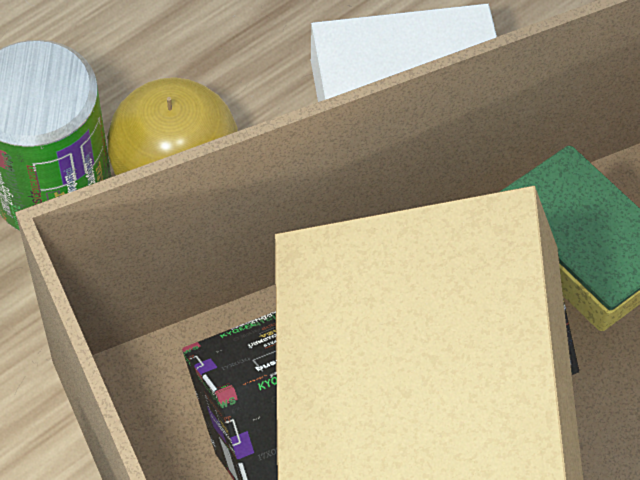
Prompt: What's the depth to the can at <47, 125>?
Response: 101.0 cm.

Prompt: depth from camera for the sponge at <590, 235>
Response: 100.9 cm.

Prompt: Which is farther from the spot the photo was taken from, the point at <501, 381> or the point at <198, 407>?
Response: The point at <198, 407>.

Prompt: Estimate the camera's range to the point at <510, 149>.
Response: 107.1 cm.

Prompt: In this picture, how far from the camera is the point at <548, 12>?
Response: 119.5 cm.

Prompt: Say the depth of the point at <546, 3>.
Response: 119.9 cm.

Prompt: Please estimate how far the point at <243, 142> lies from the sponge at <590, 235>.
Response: 21.1 cm.

